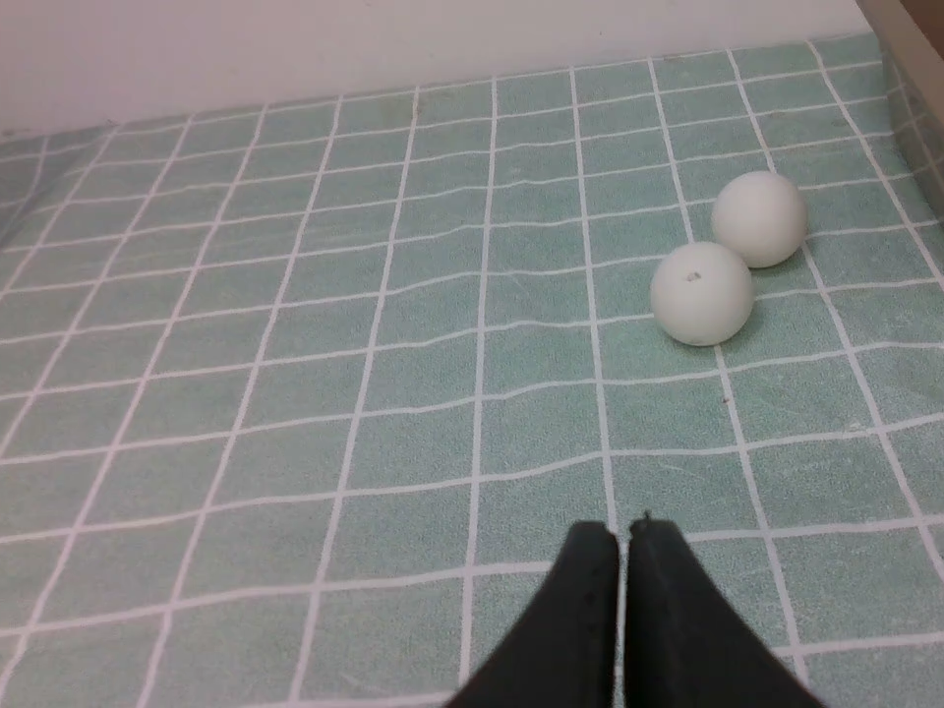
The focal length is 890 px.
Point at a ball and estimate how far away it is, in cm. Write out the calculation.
Position in the image: (701, 281)
Endpoints: (650, 294), (754, 294)
Size in pixels = 754 - 650 = 104 px
Physical size ≈ 3.9 cm
Distance from the camera = focal length × physical size / size in pixels = 890 × 3.9 / 104 = 33.4 cm
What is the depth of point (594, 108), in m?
0.507
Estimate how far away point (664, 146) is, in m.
0.468
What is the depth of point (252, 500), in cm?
31.3
